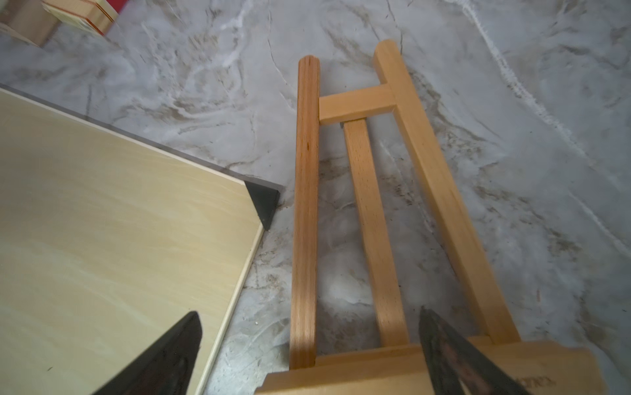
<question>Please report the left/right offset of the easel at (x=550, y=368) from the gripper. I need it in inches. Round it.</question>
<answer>5 in to the right, approximately.</answer>
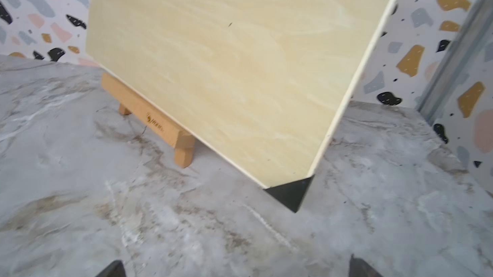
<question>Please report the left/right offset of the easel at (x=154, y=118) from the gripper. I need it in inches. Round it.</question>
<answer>4 in to the left, approximately.</answer>
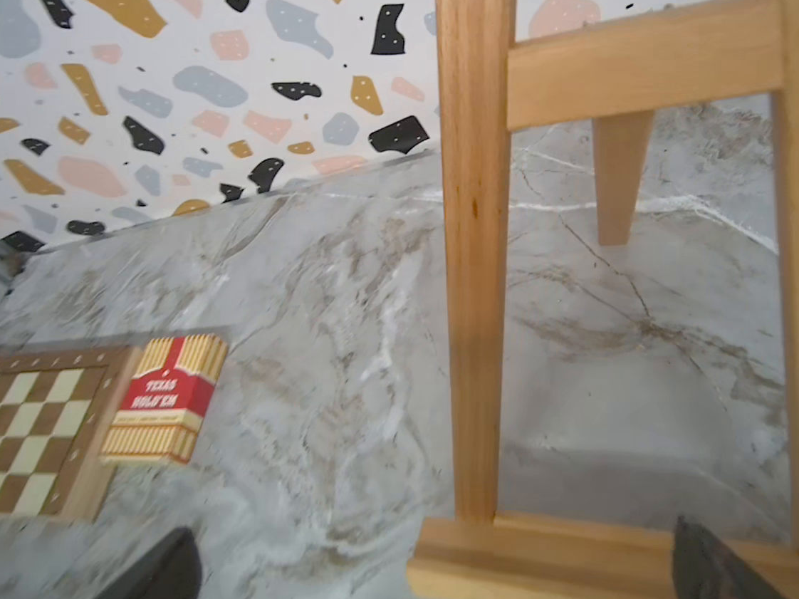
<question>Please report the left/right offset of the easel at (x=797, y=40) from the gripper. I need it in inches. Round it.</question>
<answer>3 in to the right, approximately.</answer>
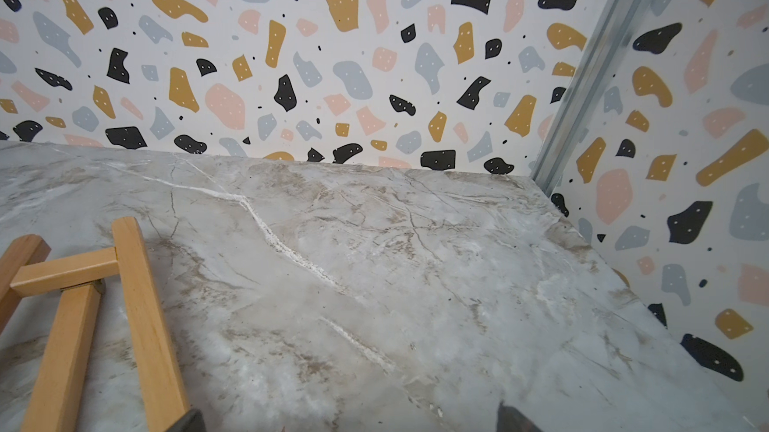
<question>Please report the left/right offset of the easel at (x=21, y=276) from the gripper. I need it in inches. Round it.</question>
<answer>9 in to the left, approximately.</answer>
